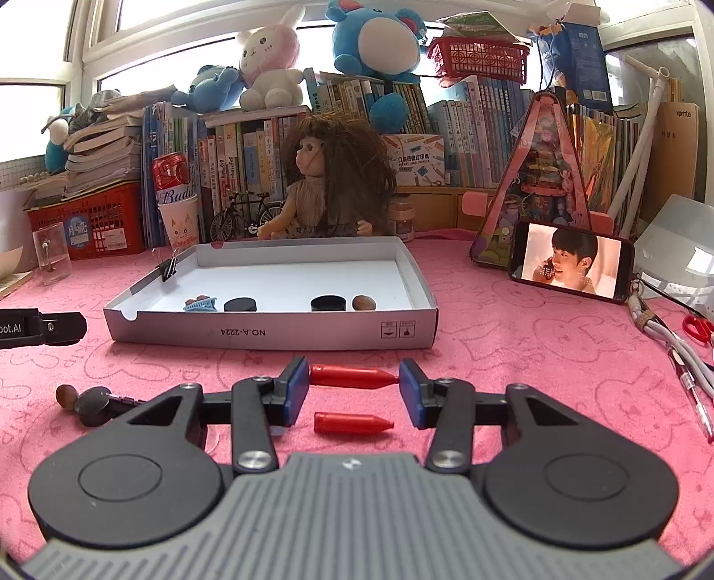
z offset the doll @ (330,178) from the phone @ (570,263) - 13.3 cm
the white box @ (277,331) depth from viewpoint - 25.2 cm
the point at (594,304) distance from lens - 31.4 cm
the point at (228,147) rearward offset from the point at (298,137) - 8.3 cm
estimated depth of the point at (340,261) - 46.1 cm
nearer item, the point at (462,320) vs the point at (482,170) - the point at (462,320)
